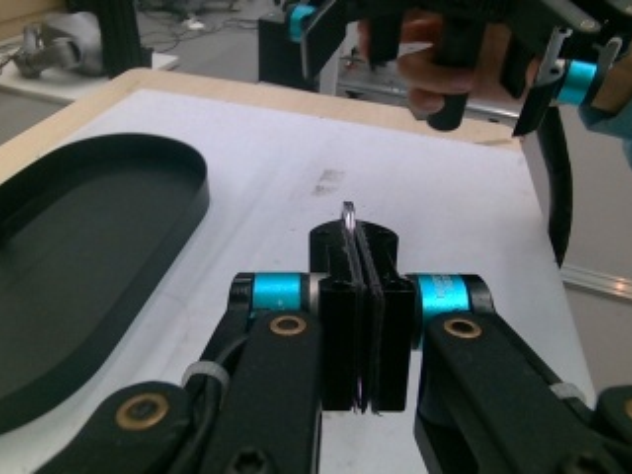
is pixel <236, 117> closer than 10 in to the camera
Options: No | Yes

No

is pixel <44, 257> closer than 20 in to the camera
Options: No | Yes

Yes

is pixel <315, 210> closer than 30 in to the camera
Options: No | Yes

Yes

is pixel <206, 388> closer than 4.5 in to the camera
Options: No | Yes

Yes

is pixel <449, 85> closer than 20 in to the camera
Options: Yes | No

Yes

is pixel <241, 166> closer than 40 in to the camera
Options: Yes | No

Yes

